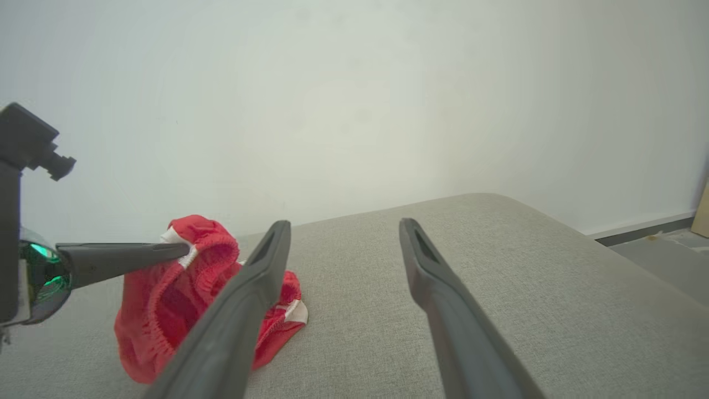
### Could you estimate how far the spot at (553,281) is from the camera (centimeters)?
30.3 cm

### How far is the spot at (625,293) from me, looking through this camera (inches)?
10.8 in

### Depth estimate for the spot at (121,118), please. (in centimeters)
60.8 cm

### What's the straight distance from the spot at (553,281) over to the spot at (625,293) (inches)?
2.7 in

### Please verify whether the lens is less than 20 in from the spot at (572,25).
no

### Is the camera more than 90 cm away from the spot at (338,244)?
no

